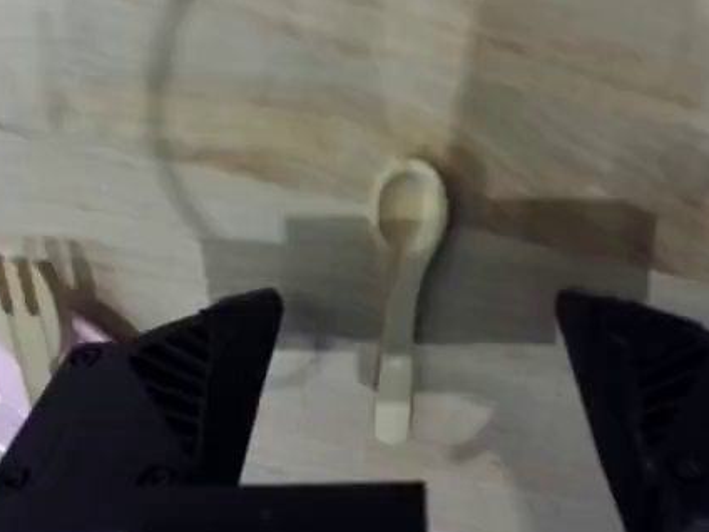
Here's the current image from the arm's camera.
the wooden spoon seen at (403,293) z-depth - 0.203 m
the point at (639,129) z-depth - 0.173 m
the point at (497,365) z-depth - 0.217 m
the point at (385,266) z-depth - 0.204 m
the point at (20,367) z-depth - 0.224 m
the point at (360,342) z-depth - 0.221 m
